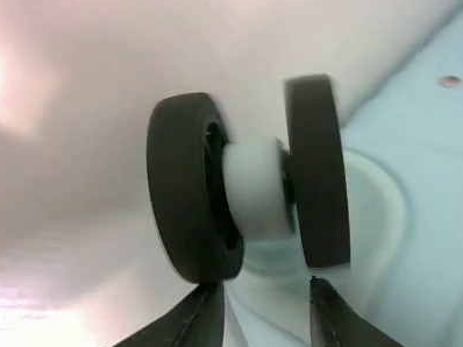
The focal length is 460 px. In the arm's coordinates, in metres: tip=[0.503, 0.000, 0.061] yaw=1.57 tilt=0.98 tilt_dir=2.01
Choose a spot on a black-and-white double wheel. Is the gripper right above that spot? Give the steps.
Black-and-white double wheel: pixel (221, 193)
Spot straight below the gripper: (170, 243)
Gap right in the image ~ -0.018 m (measured parallel to the ground, though from here the point appears right of the landing spot)
Gap up in the image ~ 0.040 m
Image right, in the arm's axes = (cos(yaw), sin(yaw)) = (cos(1.57), sin(1.57)) = (0.001, 1.000)
Image up, in the arm's axes = (-sin(yaw), cos(yaw)) = (-1.000, 0.001)
Move = gap right * image right + gap up * image up = -0.018 * (0.001, 1.000) + 0.040 * (-1.000, 0.001) = (-0.040, -0.018) m
New position = tip + move = (0.503, 0.000) + (-0.040, -0.018) = (0.463, -0.018) m
Distance to move = sqrt((-0.040)**2 + (-0.018)**2) = 0.044 m
Lined up (within 0.02 m)? 0.044 >= 0.02, so no
